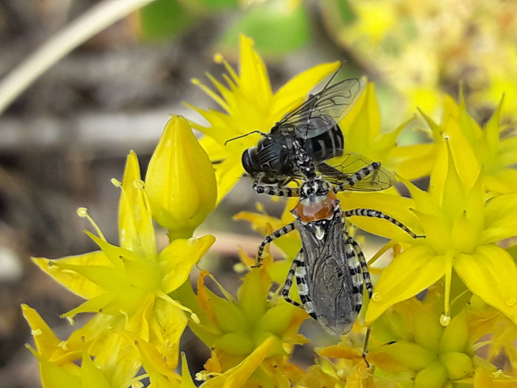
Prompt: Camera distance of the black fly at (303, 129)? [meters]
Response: That's 0.051 meters.

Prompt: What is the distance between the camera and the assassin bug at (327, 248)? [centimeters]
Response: 4.9 centimeters from the camera.

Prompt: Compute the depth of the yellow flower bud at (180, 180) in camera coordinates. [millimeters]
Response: 50 millimeters from the camera.

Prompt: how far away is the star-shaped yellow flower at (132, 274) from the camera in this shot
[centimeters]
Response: Maybe 4.9 centimeters.

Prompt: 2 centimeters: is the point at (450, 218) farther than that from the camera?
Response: Yep.

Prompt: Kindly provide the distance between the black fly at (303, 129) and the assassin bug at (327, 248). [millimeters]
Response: I get 7 millimeters.

